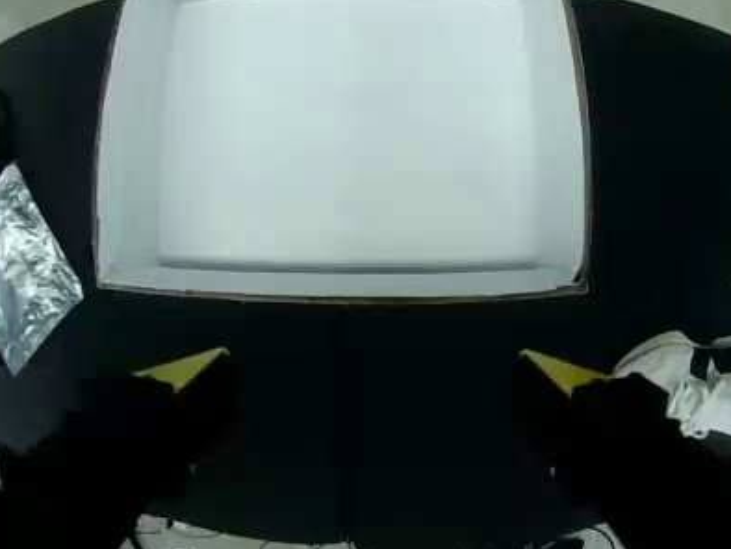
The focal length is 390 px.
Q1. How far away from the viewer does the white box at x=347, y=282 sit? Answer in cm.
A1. 27.7

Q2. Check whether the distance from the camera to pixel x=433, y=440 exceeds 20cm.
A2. yep

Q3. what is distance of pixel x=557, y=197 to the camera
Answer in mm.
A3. 292

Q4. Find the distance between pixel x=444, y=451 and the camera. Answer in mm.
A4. 386

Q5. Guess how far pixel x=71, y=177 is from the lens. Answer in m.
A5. 0.348

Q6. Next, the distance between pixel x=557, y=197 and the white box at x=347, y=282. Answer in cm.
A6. 18.4

